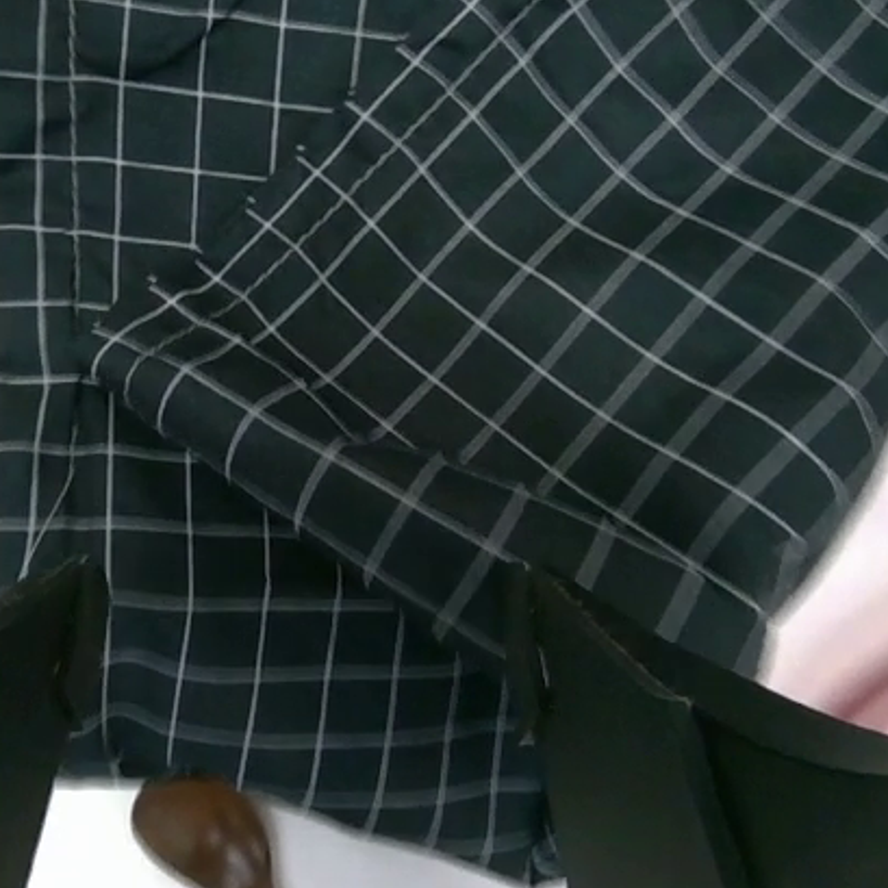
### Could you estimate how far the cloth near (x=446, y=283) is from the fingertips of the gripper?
roughly 84 millimeters

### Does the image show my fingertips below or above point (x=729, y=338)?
below

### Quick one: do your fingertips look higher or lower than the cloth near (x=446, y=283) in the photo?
lower

